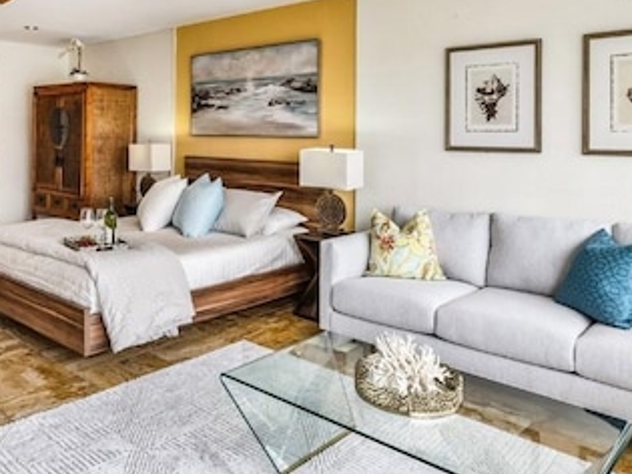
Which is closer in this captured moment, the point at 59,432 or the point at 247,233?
the point at 59,432

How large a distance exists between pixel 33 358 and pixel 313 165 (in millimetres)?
2377

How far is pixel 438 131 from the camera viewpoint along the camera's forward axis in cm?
461

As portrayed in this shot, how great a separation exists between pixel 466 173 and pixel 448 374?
2250 millimetres

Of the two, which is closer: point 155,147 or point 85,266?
point 85,266

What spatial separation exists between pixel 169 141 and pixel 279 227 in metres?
2.08

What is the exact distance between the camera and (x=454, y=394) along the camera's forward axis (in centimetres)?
242

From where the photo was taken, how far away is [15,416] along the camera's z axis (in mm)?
2829

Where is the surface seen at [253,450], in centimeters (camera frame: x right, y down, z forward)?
(-27, 90, 268)

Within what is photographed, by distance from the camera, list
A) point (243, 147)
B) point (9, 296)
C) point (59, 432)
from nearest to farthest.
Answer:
point (59, 432), point (9, 296), point (243, 147)

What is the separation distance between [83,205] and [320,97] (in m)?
2.91

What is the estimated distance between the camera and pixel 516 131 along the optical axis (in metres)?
4.27

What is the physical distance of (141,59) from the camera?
6594mm

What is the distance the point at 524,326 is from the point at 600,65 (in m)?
1.69

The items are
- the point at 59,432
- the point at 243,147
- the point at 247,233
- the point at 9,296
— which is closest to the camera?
the point at 59,432

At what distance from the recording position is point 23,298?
3.86m

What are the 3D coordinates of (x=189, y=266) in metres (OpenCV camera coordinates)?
(-0.83, 0.19, 4.04)

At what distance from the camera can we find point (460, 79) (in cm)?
445

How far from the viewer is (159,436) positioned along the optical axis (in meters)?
2.74

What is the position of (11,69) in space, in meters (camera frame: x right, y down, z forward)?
(-3.64, -2.01, 7.05)

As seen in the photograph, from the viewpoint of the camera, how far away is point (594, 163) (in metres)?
4.01

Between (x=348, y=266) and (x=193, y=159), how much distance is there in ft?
8.40

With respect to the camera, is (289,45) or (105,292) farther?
(289,45)
